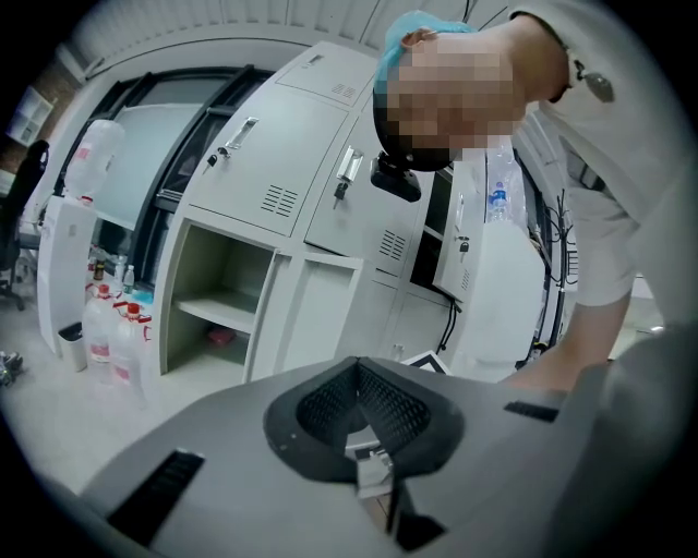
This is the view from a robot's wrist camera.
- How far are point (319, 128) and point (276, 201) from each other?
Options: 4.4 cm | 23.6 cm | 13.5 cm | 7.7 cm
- 23.6 cm
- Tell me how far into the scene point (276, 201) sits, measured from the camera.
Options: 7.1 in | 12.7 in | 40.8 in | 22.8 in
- 12.7 in
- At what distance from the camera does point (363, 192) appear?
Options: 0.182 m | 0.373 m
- 0.373 m
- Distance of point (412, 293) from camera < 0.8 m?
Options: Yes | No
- Yes
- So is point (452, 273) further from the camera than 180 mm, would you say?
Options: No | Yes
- Yes
